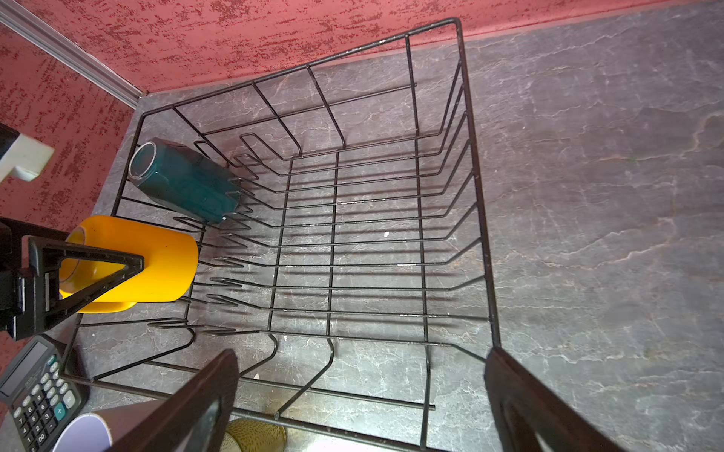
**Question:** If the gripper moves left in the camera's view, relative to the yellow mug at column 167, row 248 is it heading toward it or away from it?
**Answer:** toward it

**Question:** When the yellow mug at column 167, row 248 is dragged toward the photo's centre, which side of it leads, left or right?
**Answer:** right

